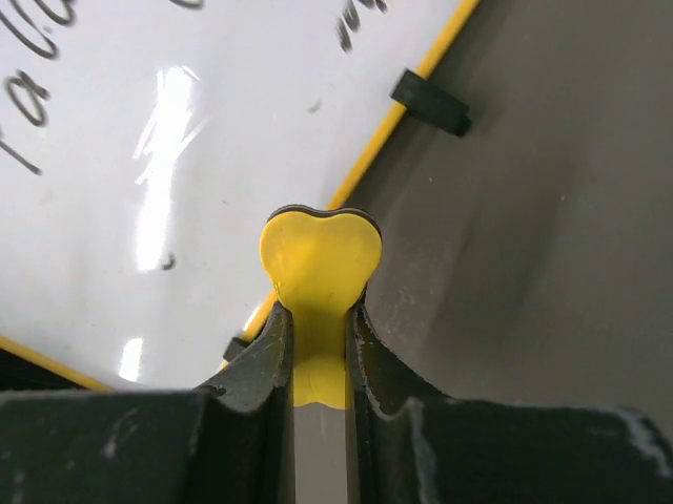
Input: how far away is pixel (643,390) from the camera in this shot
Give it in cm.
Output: 14.3 cm
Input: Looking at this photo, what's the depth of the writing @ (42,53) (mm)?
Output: 170 mm
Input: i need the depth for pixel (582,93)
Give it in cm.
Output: 16.3 cm
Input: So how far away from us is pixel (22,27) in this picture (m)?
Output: 0.170 m
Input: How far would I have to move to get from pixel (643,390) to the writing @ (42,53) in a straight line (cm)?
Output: 26.7 cm
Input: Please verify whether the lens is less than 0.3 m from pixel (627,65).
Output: yes
